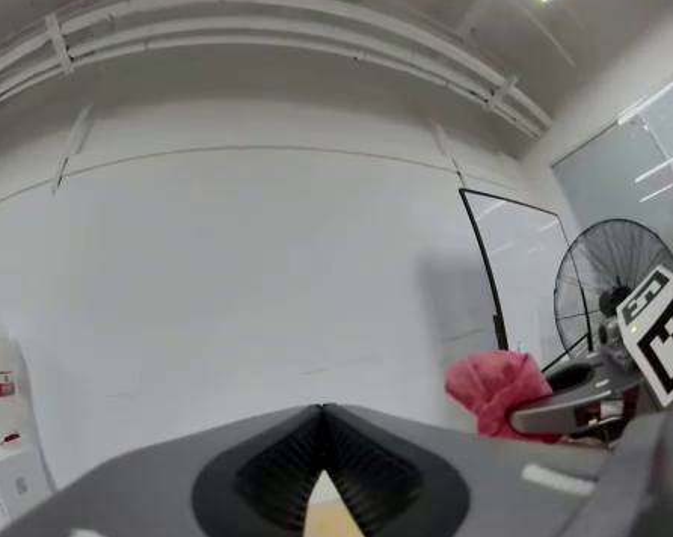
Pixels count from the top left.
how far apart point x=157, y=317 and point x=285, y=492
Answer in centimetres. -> 88.7 cm
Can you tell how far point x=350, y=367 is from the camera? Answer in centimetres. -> 83.9 cm
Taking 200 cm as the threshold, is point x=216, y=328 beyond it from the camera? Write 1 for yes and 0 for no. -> 0
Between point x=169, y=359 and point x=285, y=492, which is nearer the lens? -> point x=285, y=492
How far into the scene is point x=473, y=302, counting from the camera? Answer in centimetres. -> 114.8 cm
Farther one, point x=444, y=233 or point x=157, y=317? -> point x=444, y=233
